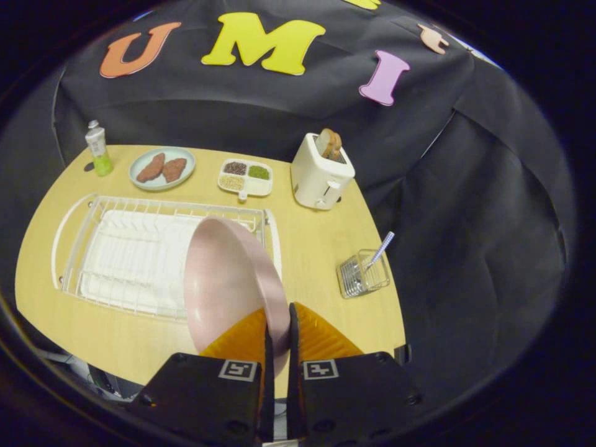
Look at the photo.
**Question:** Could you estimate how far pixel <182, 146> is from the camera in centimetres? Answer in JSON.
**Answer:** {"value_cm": 64.8}

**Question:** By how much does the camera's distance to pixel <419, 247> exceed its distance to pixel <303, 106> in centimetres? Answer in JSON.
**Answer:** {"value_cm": 22.8}

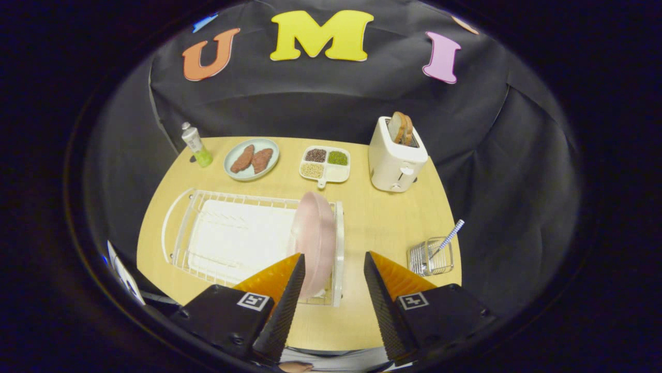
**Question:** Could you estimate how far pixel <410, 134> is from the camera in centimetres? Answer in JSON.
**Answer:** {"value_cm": 41.3}

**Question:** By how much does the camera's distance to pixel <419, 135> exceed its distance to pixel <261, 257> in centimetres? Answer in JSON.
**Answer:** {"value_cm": 35.8}

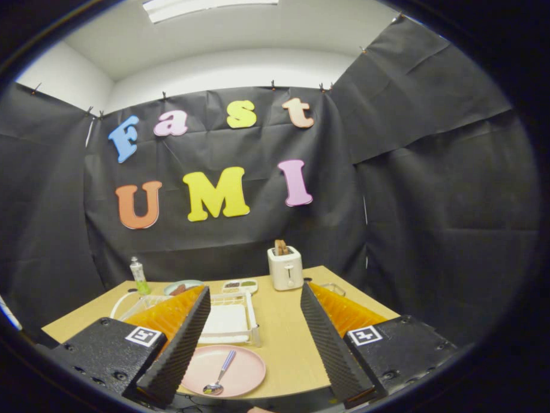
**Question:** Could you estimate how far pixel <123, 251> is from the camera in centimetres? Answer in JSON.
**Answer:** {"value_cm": 86.9}

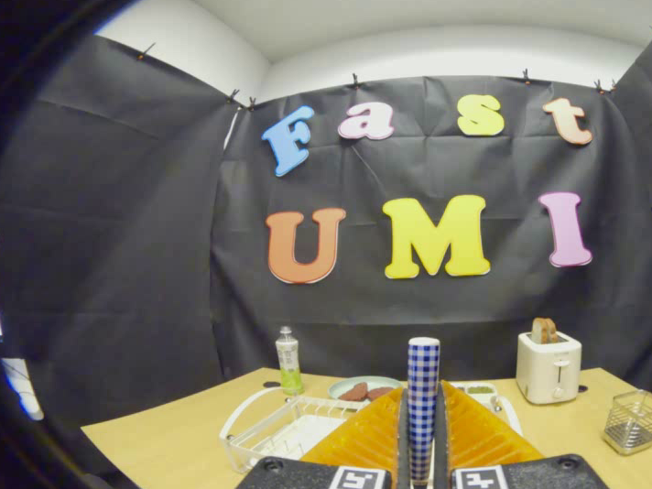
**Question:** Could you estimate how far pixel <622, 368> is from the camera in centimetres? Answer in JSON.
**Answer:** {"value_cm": 54.1}

